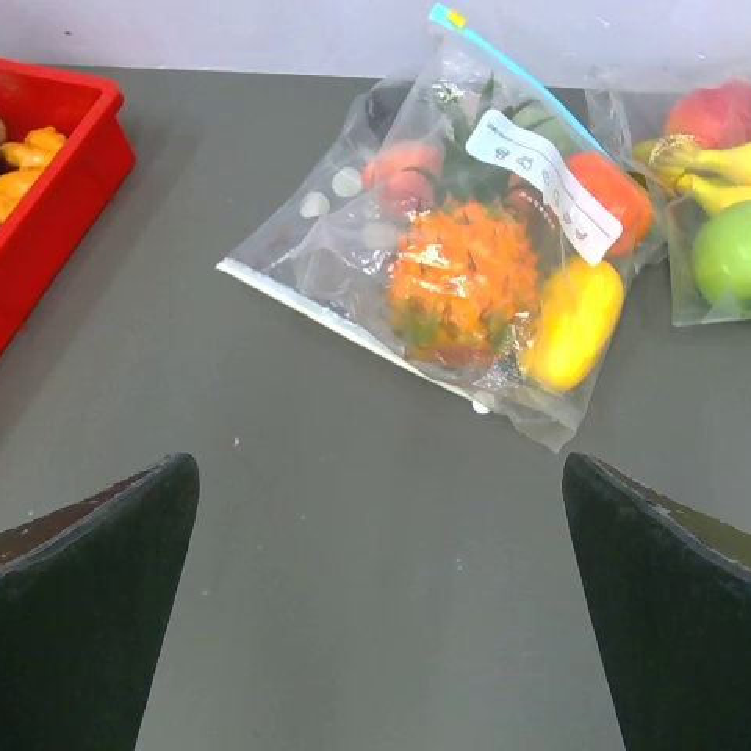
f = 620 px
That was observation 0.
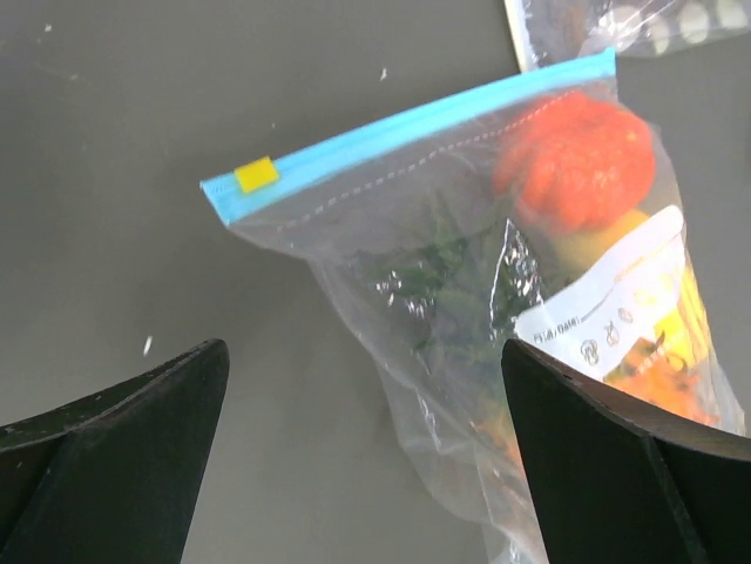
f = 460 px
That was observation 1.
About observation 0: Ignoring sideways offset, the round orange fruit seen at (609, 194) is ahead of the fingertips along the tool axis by 28.3 centimeters.
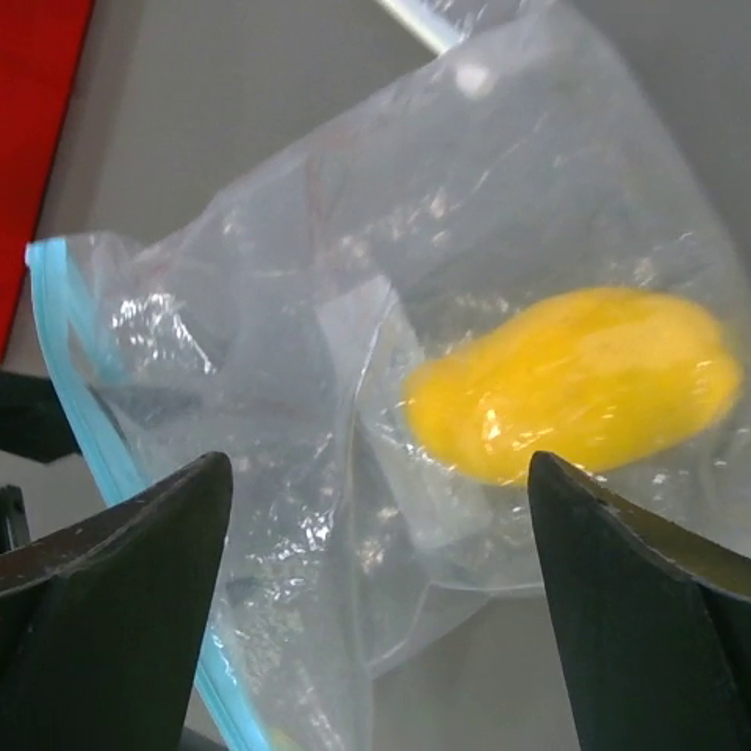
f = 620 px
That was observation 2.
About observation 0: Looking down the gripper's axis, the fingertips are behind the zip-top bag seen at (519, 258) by 21.7 centimeters.
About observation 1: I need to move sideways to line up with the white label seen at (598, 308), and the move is 9.6 centimeters to the right.
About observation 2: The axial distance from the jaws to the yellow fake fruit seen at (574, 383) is 6.0 centimeters.
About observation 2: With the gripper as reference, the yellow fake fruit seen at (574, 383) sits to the right.
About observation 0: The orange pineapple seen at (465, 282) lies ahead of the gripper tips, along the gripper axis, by 19.5 centimeters.
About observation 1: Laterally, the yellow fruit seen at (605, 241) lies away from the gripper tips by 11.0 centimeters to the right.
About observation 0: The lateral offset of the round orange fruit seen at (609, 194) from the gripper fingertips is 15.1 centimeters to the right.
